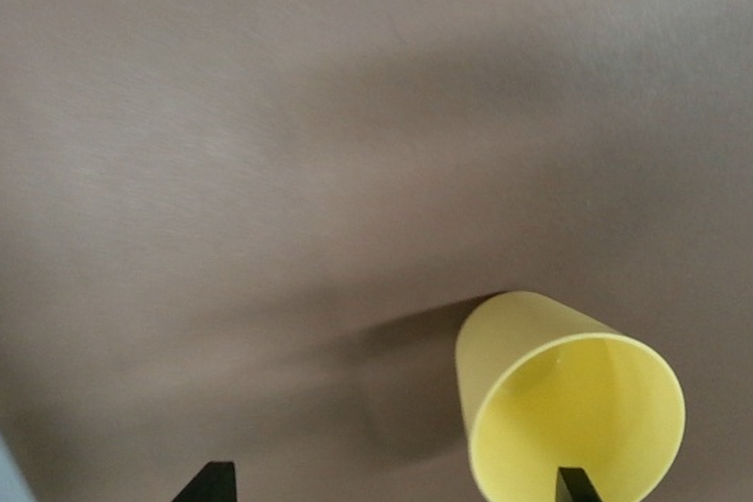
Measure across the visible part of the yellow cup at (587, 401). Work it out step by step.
True size ≈ 7.6 cm
Opposite edges: (465, 421), (679, 387)
Size in pixels = sqrt((679 - 465)^2 + (421 - 387)^2) = 217 px
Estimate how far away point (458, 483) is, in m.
0.28
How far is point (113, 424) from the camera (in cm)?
24.3
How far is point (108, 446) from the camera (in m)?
0.24
